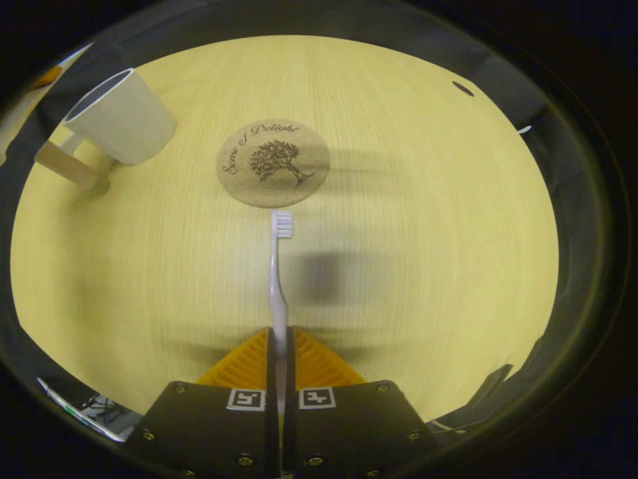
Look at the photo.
Query: Tell which is farther away: the spot at pixel (199,185) or the spot at pixel (205,348).
a. the spot at pixel (205,348)
b. the spot at pixel (199,185)
Result: b
Query: Tell which is farther away: the spot at pixel (216,322) or the spot at pixel (267,96).
a. the spot at pixel (267,96)
b. the spot at pixel (216,322)
Result: a
Query: Report the depth value at the spot at pixel (302,245).
a. 154 mm
b. 72 mm
Result: a
Query: How far back from the lens is the spot at pixel (301,201)?
a. 63 mm
b. 161 mm
c. 101 mm
Result: b
